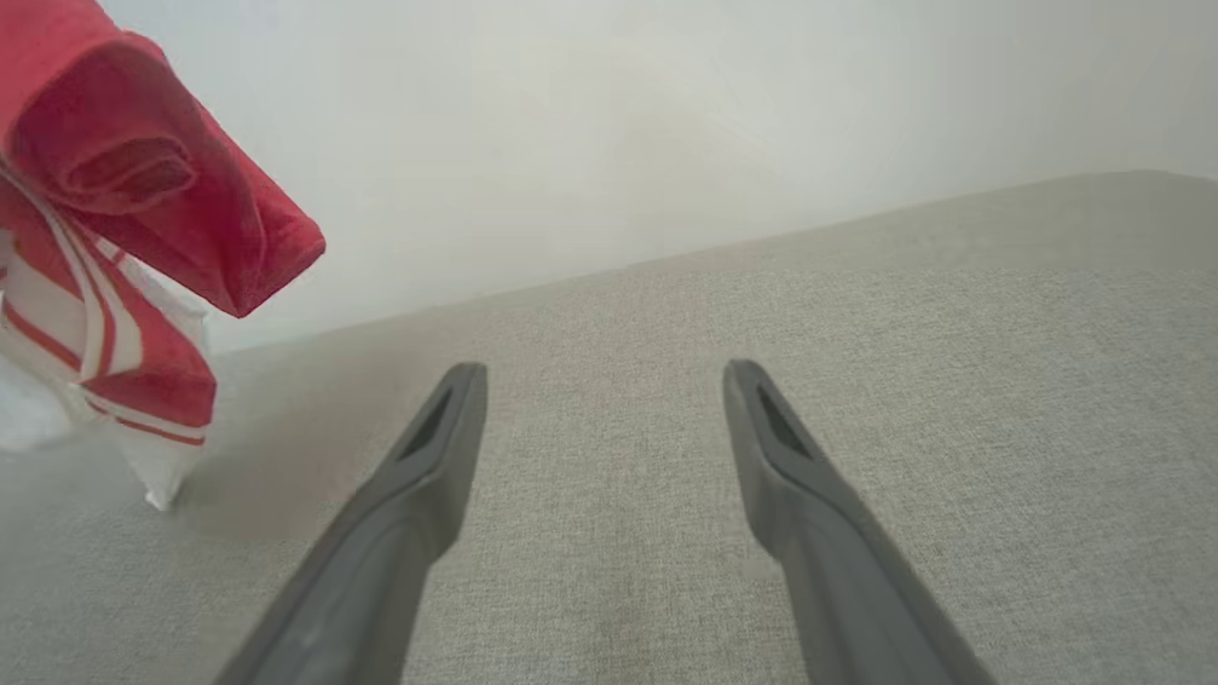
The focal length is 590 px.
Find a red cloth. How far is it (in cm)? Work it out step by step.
Position in the image: (108, 137)
Edge pixels: (0, 145), (126, 33)
Apparent size = √((126 − 0)² + (145 − 33)²) = 169 px
Real size ≈ 4.2 cm
Distance from the camera = focal length × real size ÷ apparent size = 590 × 4.2 ÷ 169 = 14.7 cm
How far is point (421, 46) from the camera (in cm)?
49.4
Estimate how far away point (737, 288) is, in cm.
34.9
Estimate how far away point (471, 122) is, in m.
0.523
